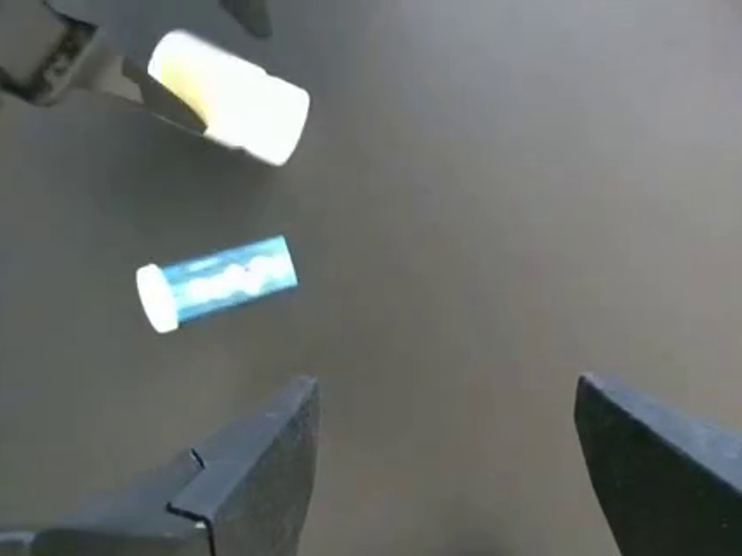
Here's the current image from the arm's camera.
To blur out the white cap seen at (x=251, y=105) for privacy, which half of the image should I blur, left or right?
Options: left | right
left
To centre the white cap seen at (x=251, y=105) in a zoomed-in view, which direction should the image itself be dragged, left or right?
Options: left | right
right
